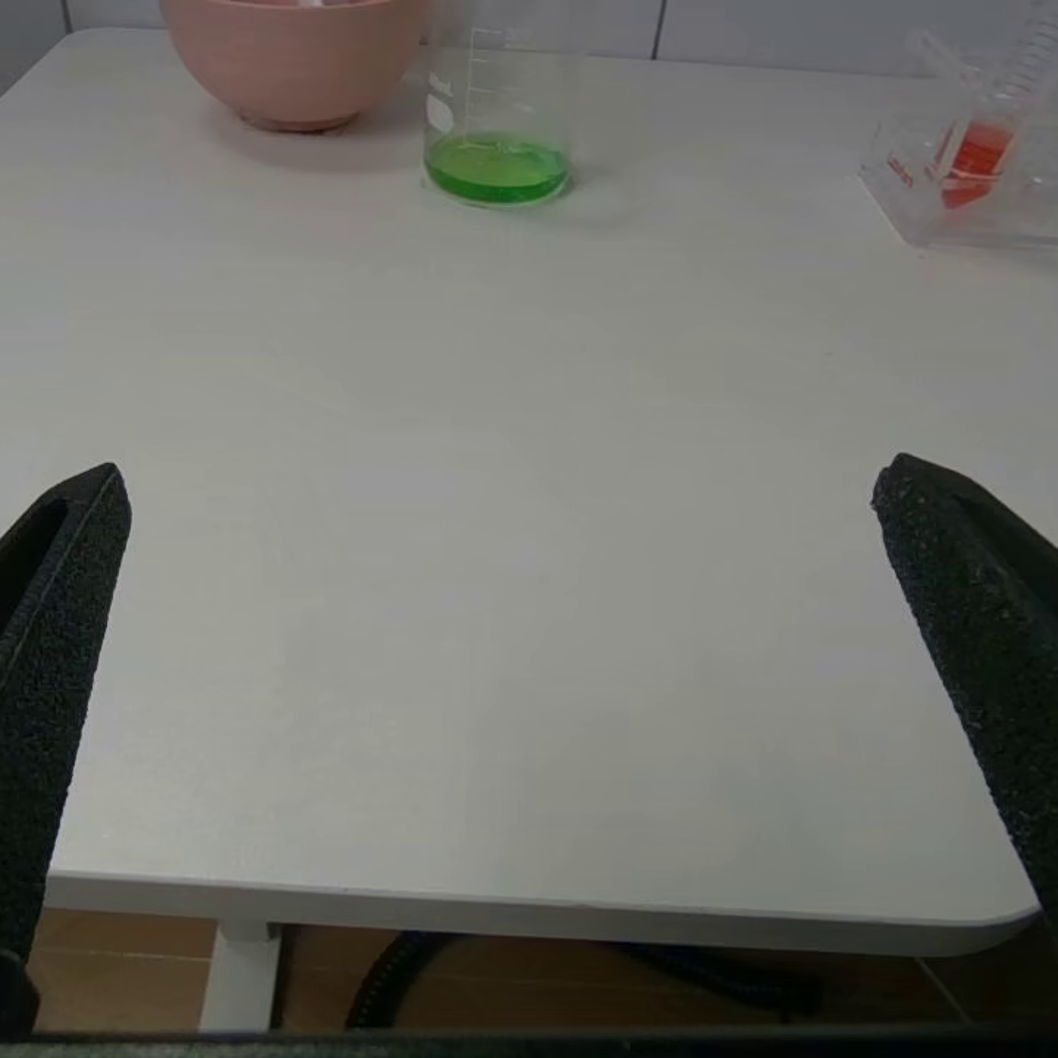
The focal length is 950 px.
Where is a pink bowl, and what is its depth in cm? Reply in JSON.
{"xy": [301, 63], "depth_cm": 47.3}
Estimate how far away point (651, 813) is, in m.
0.237
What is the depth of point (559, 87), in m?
0.444
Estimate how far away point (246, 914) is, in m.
0.228
